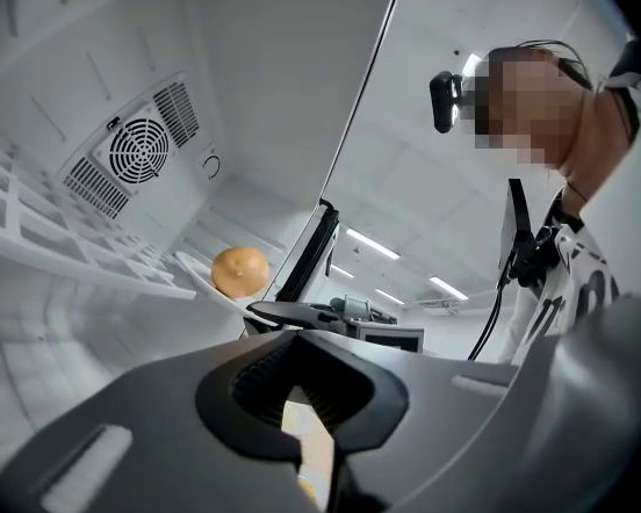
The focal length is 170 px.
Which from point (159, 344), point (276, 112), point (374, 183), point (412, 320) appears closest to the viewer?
point (276, 112)

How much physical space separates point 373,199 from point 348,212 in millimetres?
771

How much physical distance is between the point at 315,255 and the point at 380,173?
297.0cm

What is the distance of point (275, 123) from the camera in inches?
7.29

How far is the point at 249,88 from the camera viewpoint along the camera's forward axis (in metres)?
0.142

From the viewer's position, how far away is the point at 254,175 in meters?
0.296

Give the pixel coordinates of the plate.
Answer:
(199,280)

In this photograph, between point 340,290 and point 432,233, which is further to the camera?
point 340,290

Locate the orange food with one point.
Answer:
(240, 271)

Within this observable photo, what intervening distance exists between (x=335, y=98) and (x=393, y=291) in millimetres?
6775

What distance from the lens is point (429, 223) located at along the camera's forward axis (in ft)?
10.454

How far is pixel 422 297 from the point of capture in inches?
214.31

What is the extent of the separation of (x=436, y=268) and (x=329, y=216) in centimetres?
491.6

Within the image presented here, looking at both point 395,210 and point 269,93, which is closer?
point 269,93

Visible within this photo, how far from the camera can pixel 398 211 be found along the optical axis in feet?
10.825

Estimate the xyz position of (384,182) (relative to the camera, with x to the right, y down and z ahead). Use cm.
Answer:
(114.9, -127.7, 287.0)

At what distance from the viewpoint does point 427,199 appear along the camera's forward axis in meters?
2.746

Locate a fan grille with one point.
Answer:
(138, 147)

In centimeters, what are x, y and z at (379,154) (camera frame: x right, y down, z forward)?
(94.6, -157.0, 245.7)

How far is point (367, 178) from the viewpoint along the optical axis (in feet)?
9.646
